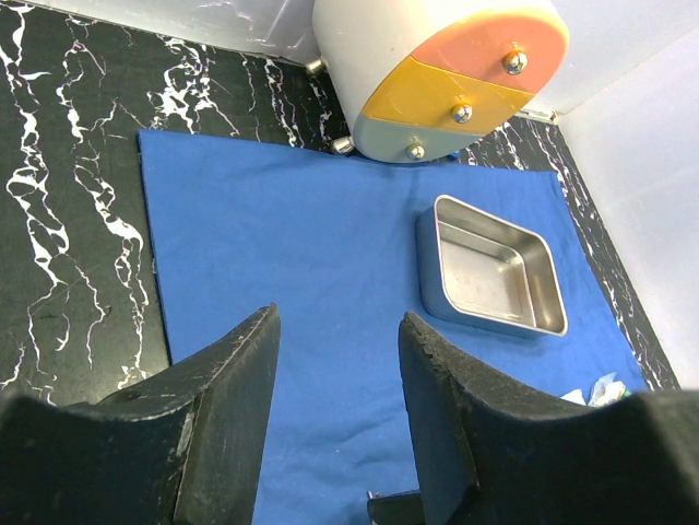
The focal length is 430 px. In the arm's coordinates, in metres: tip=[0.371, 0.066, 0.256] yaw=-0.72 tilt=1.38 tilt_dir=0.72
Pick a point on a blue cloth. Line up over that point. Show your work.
Blue cloth: pixel (258, 224)
Spot straight below the gripper: (170, 407)
Gap right in the image ≈ 0.052 m
Gap up in the image ≈ 0.181 m
Image right, in the arm's axes = (cos(yaw), sin(yaw)) = (cos(-0.72), sin(-0.72)) = (0.752, -0.659)
Image up, in the arm's axes = (-sin(yaw), cos(yaw)) = (0.659, 0.752)
Move = gap right * image right + gap up * image up = 0.052 * (0.752, -0.659) + 0.181 * (0.659, 0.752) = (0.158, 0.102) m
Goal = tip + move = (0.371, 0.066) + (0.158, 0.102) = (0.529, 0.168) m
Length of the move = sqrt(0.158^2 + 0.102^2) = 0.188 m
Lined up before moving (within 0.02 m)? 0.188 >= 0.02, so no
